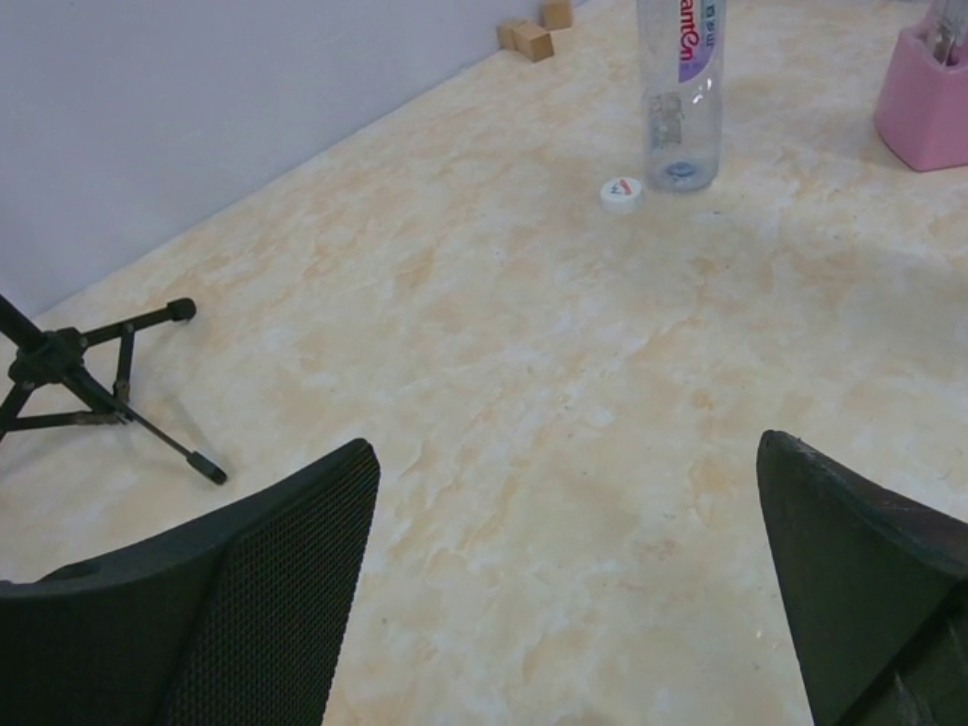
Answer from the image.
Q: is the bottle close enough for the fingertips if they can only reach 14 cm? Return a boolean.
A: false
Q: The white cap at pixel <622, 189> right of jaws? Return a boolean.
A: true
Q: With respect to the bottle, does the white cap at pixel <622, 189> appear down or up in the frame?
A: down
